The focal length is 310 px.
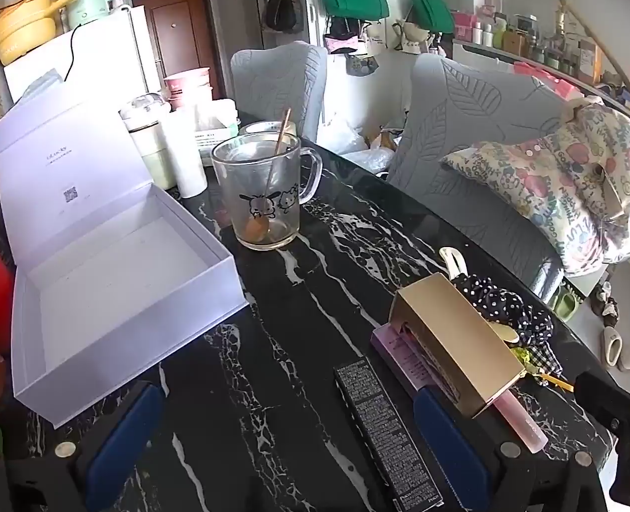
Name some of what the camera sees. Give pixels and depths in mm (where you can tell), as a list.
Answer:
- black carton (385, 436): 163 mm
- purple carton (405, 362): 207 mm
- gold box (455, 342): 176 mm
- black marble table (266, 357): 231 mm
- glass mug (261, 192)

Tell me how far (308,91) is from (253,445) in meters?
0.637

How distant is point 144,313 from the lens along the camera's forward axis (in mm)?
197

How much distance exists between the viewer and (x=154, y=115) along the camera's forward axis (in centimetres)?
37.7

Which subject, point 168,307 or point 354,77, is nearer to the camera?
point 168,307

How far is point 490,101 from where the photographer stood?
1.433 ft

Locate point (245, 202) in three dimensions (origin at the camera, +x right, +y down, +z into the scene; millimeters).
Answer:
(-64, -51, 280)

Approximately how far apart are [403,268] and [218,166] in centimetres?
20.4

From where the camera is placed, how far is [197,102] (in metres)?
0.488

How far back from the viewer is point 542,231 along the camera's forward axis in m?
0.335

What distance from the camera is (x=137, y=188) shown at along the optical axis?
0.347m

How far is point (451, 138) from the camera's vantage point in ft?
1.649

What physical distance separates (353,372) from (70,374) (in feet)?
0.703

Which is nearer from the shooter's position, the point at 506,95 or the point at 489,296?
the point at 489,296

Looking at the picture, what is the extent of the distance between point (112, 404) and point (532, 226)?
57.5cm

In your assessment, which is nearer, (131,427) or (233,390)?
(131,427)

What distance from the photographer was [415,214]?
38.2 centimetres

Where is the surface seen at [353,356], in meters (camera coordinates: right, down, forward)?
(0.032, 0.078, 0.230)
